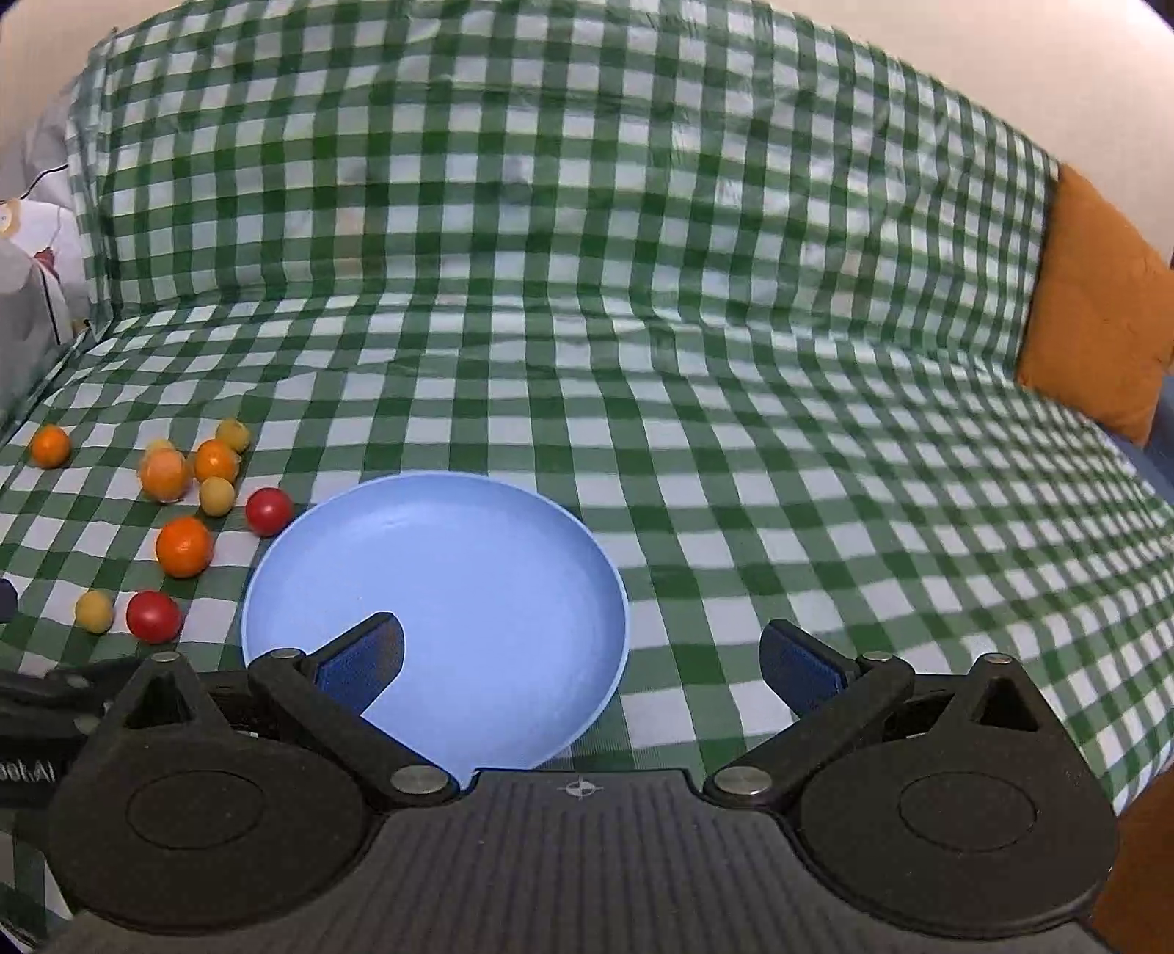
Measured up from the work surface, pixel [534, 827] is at one hundred seventy-seven millimetres.
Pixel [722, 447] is zero millimetres above the work surface.
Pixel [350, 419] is zero millimetres above the work surface.
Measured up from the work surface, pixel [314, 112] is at two hundred fourteen millimetres.
